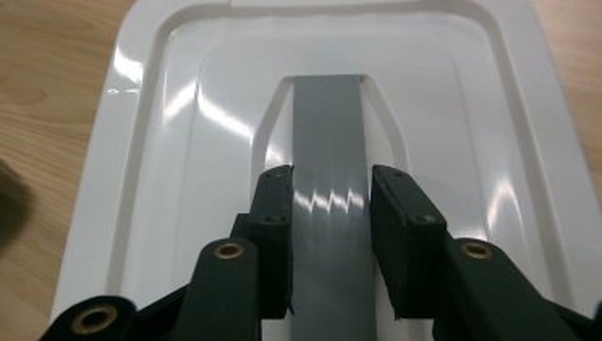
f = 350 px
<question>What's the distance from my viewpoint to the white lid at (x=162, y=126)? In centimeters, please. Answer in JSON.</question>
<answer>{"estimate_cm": 16.7}</answer>
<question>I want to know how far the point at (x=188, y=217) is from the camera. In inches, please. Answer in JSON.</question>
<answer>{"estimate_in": 5.6}</answer>
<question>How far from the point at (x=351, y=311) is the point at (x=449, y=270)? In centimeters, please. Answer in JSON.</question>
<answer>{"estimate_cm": 3.2}</answer>
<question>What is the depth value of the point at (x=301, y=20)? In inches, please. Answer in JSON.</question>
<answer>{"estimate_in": 7.3}</answer>
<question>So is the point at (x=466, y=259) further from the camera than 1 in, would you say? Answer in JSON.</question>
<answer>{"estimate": true}</answer>
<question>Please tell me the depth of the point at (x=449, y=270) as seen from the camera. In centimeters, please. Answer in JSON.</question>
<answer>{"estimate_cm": 6.9}</answer>
